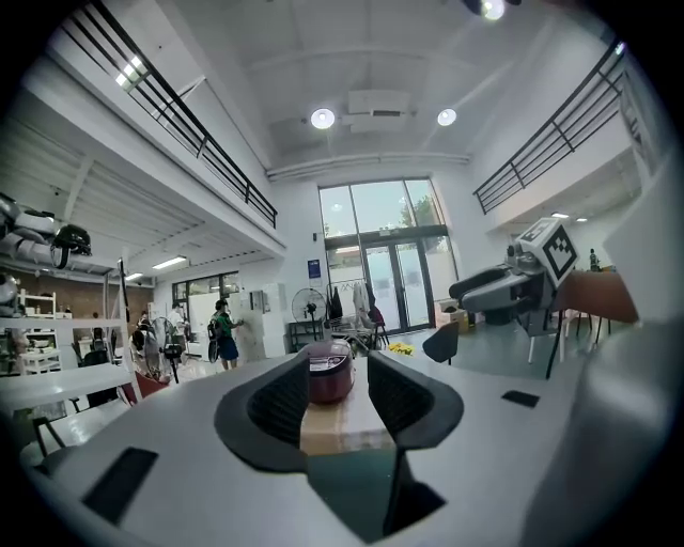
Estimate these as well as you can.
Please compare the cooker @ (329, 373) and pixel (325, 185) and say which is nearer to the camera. The cooker @ (329, 373) sits closer.
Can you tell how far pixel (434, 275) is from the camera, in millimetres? Approximately 3999 millimetres.
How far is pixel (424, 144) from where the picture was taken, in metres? The camera is 3.644 metres from pixel (424, 144).
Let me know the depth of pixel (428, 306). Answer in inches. Roughly 153.6 inches.
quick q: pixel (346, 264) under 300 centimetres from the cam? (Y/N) N
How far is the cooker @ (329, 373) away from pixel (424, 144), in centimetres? Around 583.1 centimetres, point to point.
